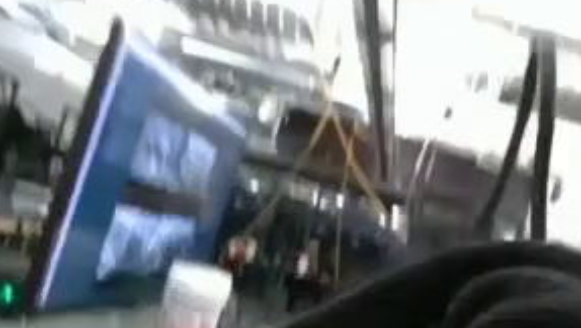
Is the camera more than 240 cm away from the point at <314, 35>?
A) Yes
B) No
A)

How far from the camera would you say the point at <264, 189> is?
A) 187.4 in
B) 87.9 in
A)

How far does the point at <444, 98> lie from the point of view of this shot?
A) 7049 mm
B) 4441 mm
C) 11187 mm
B)

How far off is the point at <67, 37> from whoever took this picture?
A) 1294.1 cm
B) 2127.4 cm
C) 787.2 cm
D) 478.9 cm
D)

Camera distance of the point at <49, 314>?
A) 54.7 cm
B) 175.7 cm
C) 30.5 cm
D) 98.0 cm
D)

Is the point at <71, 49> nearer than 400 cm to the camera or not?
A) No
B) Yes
A)

